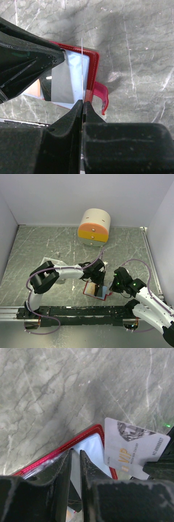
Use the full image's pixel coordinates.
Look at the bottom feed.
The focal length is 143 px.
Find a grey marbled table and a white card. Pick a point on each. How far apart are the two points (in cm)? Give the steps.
Grey marbled table: at (19, 391), depth ~ 12.2 cm
White card: at (132, 446), depth ~ 14.0 cm
Gap across the image ~ 11.5 cm
Depth gap = 14.0 - 12.2 = 1.8 cm
Straight-line distance = sqrt(gap across the image**2 + depth gap**2) = sqrt(11.5**2 + 1.8**2) = 11.6 cm
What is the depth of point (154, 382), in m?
0.195
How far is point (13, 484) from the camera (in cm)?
3.4
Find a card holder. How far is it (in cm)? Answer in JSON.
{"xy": [74, 441], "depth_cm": 16.3}
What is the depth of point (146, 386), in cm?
19.0
